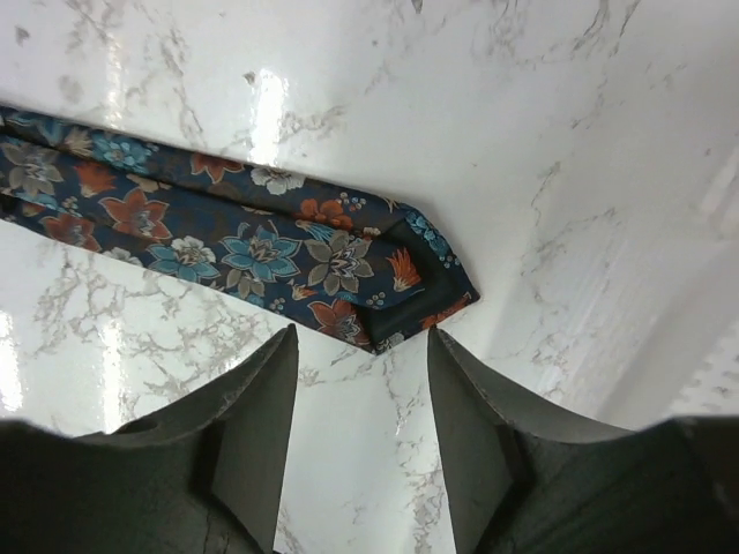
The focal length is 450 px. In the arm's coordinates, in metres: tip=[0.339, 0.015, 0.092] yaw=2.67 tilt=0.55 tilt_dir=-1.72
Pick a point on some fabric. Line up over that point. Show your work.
Fabric: at (342, 260)
Where the gripper would land: (388, 276)
Gap right in the picture ≈ -0.022 m
Gap up in the picture ≈ 0.006 m
Picture right, in the arm's axes = (cos(yaw), sin(yaw)) = (cos(2.67), sin(2.67)) = (-0.891, 0.454)
Picture up, in the arm's axes = (-sin(yaw), cos(yaw)) = (-0.454, -0.891)
Move = gap right * picture right + gap up * picture up = -0.022 * (-0.891, 0.454) + 0.006 * (-0.454, -0.891) = (0.017, -0.015) m
Target = tip + move = (0.339, 0.015) + (0.017, -0.015) = (0.356, 0.000) m
Length of the move = sqrt(0.017^2 + (-0.015)^2) = 0.023 m
Lined up to begin with (within 0.02 m)? 0.023 >= 0.02, so no
